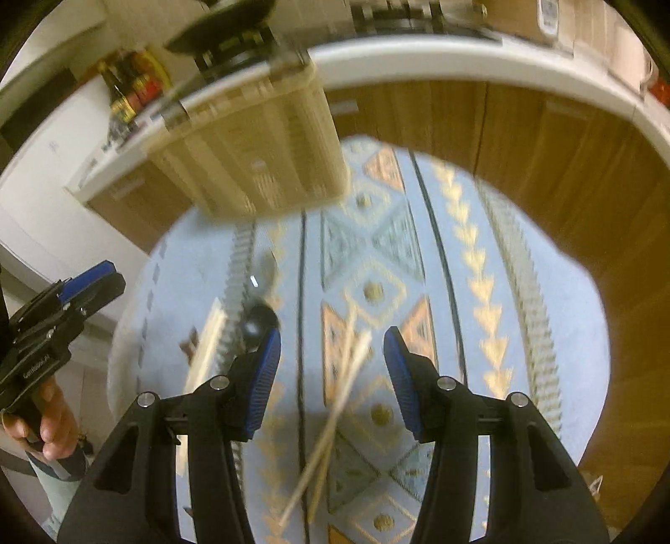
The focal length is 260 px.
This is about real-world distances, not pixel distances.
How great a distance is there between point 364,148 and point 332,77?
12.7cm

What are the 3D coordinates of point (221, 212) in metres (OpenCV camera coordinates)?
(-0.134, -0.071, 0.282)

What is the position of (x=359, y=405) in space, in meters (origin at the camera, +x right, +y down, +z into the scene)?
(0.019, 0.101, 0.177)

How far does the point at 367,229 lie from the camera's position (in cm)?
24.3

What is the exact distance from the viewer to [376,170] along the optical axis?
0.275 metres

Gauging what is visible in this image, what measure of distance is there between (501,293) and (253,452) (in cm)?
25.2

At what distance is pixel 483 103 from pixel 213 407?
0.507 meters

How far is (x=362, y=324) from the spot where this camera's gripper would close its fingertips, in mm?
79

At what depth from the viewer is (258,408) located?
0.078 m

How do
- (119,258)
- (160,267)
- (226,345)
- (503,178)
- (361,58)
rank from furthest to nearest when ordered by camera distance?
(119,258)
(503,178)
(160,267)
(361,58)
(226,345)

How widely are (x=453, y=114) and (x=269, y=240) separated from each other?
0.369 m

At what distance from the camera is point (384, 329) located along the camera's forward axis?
199mm

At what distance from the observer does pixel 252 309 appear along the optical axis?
220 millimetres

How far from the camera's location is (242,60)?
0.400 metres

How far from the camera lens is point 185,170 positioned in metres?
0.215

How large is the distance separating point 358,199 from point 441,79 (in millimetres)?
258

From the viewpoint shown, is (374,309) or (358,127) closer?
(374,309)

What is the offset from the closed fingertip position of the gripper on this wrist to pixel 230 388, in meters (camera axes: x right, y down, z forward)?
(-0.035, 0.002, -0.055)

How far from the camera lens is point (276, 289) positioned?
24.0 centimetres

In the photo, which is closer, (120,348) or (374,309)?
(374,309)

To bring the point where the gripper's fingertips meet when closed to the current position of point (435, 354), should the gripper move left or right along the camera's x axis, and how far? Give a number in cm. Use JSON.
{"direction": "right", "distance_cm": 7.7}

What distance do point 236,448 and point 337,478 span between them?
0.094m

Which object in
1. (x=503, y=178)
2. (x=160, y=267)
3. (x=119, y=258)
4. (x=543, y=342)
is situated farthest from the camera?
(x=119, y=258)

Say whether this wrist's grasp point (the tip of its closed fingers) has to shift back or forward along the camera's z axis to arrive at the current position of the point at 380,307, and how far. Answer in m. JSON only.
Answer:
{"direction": "forward", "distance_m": 0.078}

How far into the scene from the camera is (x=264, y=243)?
0.270 meters

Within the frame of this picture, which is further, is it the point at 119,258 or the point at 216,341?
the point at 119,258

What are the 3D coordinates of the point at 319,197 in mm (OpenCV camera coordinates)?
(-15, -77, 258)
